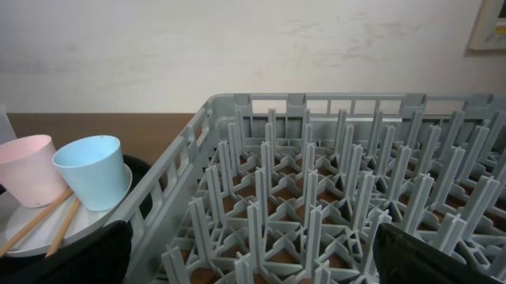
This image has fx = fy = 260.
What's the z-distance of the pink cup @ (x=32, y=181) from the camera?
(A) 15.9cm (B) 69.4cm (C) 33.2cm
C
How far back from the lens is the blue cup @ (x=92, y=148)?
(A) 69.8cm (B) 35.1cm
B
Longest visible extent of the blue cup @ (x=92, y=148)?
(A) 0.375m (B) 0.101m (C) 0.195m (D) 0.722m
B
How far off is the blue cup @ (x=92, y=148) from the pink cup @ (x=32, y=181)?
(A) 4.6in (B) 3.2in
B
